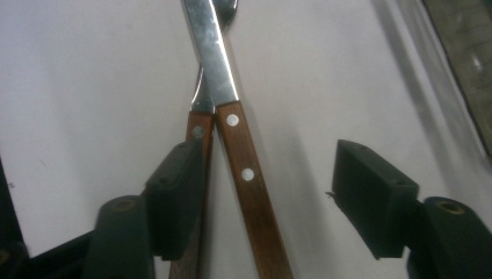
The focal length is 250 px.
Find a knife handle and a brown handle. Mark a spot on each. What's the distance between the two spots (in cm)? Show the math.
Knife handle: at (259, 216), depth ≈ 11.4 cm
Brown handle: at (185, 267), depth ≈ 9.9 cm
Difference in the image plane ≈ 3.4 cm
Depth difference = 11.4 − 9.9 = 1.5 cm
Straight-line distance = √(difference in the image plane² + depth difference²) = √(3.4² + 1.5²) = 3.7 cm
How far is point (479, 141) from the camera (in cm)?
13.1
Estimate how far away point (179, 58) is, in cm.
13.7
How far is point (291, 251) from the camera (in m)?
0.130
